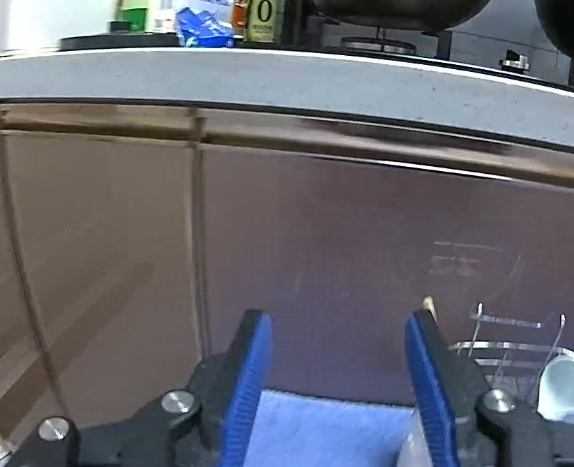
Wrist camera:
<question>What's the camera's distance to the surface at <184, 322>?</question>
<answer>0.440 m</answer>
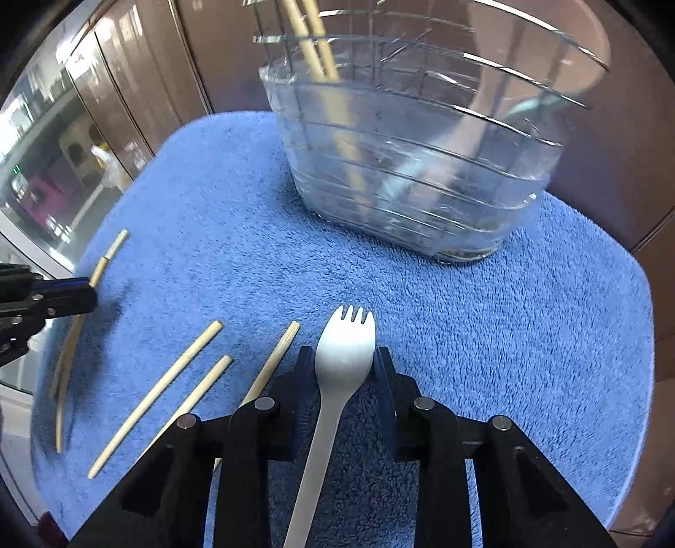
<question>What's the camera's distance to the surface at <307, 186>?</question>
<answer>0.136 m</answer>
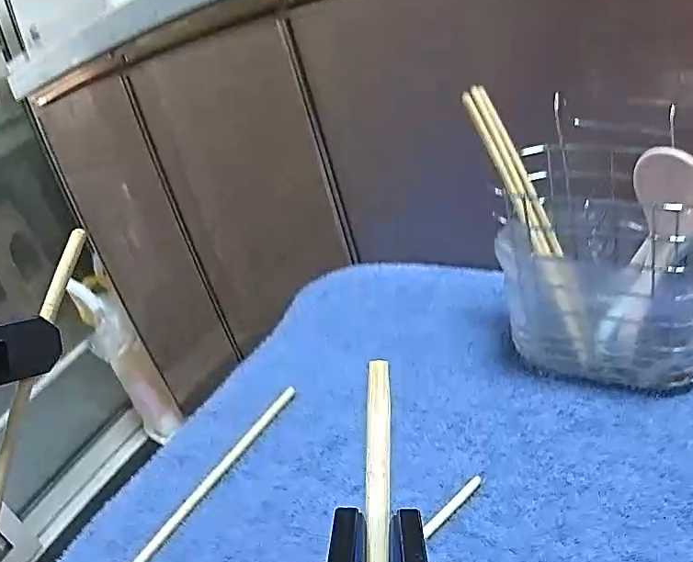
<question>What's the camera's distance to the surface at <600, 285>?</question>
<answer>0.308 m</answer>
